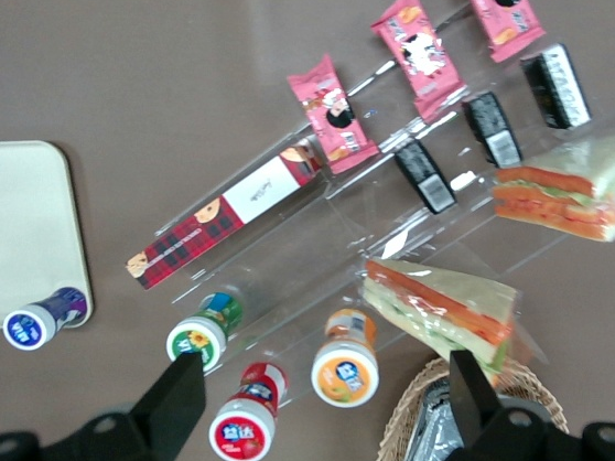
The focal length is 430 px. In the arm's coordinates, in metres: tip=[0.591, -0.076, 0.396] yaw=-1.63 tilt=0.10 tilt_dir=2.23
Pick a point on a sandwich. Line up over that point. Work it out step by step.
Sandwich: at (584, 189)
Going straight down, the gripper lands at: (375, 188)
Error right in the image: about 0.155 m
Error up in the image: about 0.035 m
Image right, in the arm's axes = (cos(yaw), sin(yaw)) = (cos(-1.63), sin(-1.63)) = (-0.059, -0.998)
Image up, in the arm's axes = (-sin(yaw), cos(yaw)) = (0.998, -0.059)
Move = error right * image right + error up * image up = 0.155 * (-0.059, -0.998) + 0.035 * (0.998, -0.059) = (0.026, -0.157) m
Target = tip + move = (0.591, -0.076) + (0.026, -0.157) = (0.617, -0.233) m
Length of the move = sqrt(0.026^2 + (-0.157)^2) = 0.159 m
Lined up already (within 0.02 m)? 0.159 >= 0.02, so no
